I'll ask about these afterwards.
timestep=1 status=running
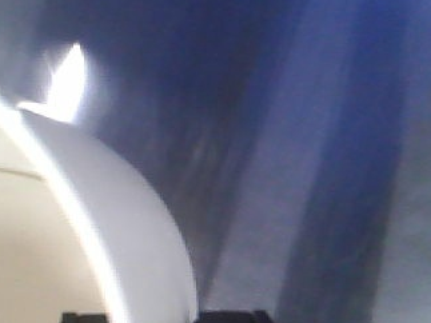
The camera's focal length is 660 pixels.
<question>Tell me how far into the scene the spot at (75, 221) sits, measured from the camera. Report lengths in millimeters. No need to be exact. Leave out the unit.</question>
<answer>75</answer>
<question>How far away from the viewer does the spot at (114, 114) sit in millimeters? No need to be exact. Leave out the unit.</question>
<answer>294</answer>
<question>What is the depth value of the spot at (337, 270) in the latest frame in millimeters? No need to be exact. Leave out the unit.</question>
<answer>280</answer>
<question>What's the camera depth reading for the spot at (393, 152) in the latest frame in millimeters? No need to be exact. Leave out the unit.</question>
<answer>294</answer>
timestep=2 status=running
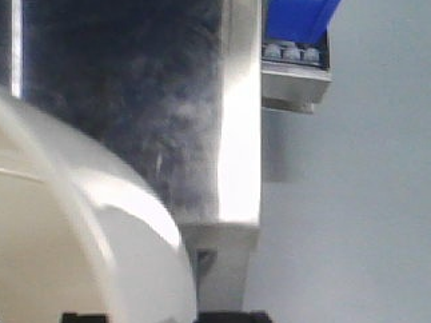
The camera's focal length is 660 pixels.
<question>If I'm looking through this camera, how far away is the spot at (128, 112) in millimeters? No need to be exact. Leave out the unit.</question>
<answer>365</answer>
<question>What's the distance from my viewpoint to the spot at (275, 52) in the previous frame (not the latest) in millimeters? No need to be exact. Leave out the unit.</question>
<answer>305</answer>
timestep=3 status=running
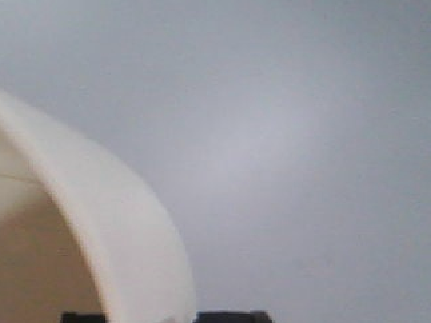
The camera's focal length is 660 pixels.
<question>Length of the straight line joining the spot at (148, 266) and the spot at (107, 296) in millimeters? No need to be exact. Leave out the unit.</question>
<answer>70</answer>
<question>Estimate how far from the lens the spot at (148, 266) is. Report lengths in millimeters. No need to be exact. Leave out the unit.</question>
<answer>163</answer>
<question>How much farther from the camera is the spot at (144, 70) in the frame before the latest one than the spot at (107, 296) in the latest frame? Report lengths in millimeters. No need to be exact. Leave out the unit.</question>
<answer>287</answer>
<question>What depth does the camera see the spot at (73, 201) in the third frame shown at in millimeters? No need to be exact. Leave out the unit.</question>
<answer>157</answer>
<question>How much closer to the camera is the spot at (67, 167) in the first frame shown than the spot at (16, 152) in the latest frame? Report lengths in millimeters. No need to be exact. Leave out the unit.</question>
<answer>88</answer>
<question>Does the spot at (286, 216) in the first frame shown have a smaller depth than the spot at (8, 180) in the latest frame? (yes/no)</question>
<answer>no</answer>
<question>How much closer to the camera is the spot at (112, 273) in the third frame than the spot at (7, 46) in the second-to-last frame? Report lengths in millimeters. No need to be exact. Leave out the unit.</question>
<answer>276</answer>
